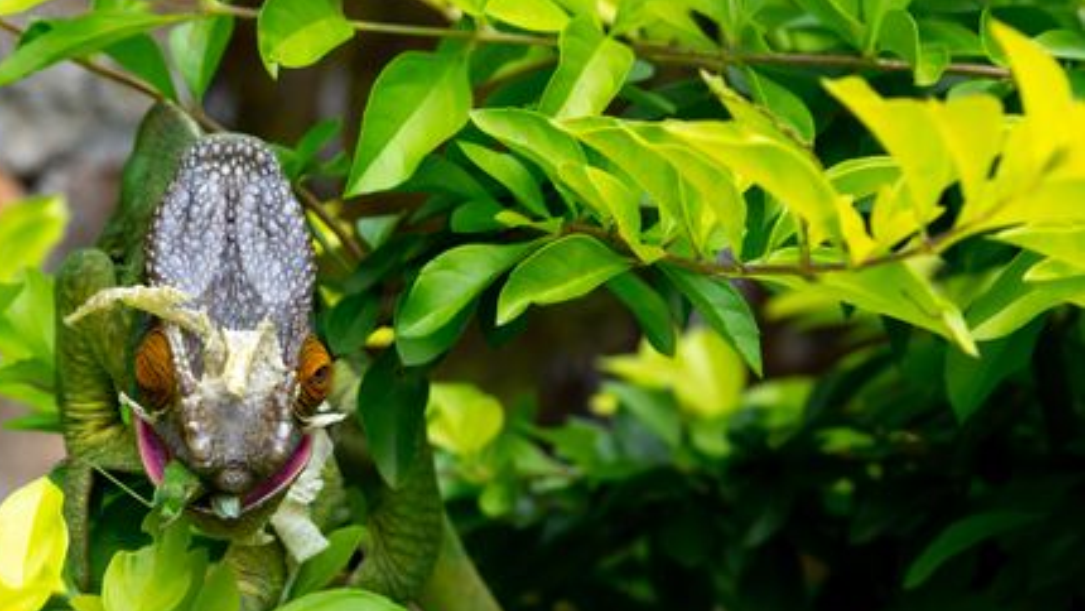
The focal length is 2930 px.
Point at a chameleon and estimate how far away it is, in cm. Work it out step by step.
Pixel: (218, 367)
Opposite edges: (137, 135), (359, 584)
Apparent size = sqrt((359 - 137)**2 + (584 - 135)**2) = 501 px
True size ~ 7.7 cm
Depth = focal length * true size / apparent size = 2930 * 7.7 / 501 = 45.0 cm
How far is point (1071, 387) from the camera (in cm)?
57.3
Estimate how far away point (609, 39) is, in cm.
44.8
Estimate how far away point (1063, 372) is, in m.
0.57
